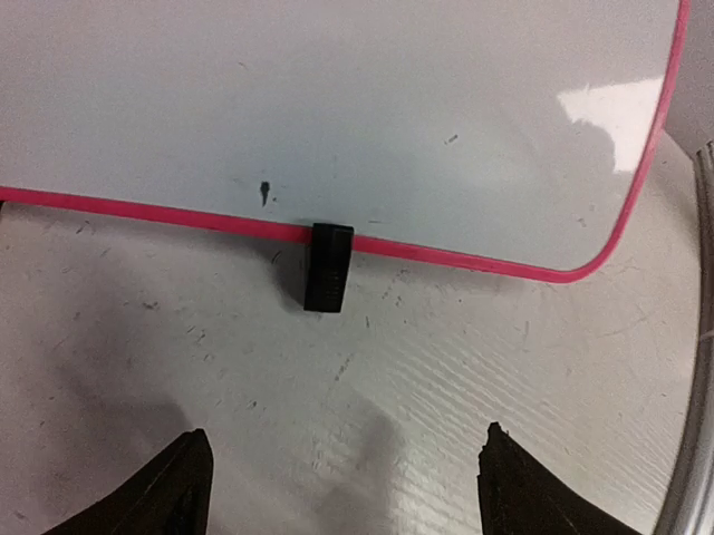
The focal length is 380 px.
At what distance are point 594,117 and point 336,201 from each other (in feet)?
0.329

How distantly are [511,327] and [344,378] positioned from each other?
0.270 feet

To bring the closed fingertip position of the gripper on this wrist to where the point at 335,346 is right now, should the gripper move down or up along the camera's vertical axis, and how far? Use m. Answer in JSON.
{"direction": "up", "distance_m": 0.019}

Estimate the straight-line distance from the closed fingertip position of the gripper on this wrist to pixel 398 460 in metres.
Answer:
0.045

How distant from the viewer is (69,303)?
12.2 cm

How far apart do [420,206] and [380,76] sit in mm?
44

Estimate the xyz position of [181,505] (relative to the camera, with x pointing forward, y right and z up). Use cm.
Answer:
(7.5, -4.2, -6.1)

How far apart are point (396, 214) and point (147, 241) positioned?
0.327ft

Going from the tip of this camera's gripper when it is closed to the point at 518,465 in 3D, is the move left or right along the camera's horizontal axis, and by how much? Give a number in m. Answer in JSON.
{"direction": "right", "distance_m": 0.038}

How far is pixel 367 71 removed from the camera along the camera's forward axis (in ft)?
0.344

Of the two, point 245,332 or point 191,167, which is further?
point 245,332

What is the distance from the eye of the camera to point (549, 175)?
121 millimetres

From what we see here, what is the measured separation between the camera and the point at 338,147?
4.51 inches

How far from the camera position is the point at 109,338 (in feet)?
0.398

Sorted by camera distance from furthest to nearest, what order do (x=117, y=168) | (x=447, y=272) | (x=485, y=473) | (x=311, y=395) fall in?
(x=447, y=272), (x=311, y=395), (x=117, y=168), (x=485, y=473)

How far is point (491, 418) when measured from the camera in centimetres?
14.2

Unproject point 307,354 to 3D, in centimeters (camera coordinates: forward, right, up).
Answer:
(13.7, -1.5, -3.5)

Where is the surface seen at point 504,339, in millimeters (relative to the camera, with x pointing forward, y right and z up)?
(159, 71, -36)

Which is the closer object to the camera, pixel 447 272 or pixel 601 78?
pixel 601 78

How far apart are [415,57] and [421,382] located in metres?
0.117

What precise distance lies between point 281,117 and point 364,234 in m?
0.047

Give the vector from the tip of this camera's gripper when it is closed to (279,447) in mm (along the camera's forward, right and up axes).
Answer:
(27, -24, -14)

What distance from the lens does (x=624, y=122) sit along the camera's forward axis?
11.3 cm

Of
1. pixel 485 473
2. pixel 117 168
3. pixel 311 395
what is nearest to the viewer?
pixel 485 473

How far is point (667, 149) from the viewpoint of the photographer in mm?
309

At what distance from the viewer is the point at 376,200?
0.122 meters
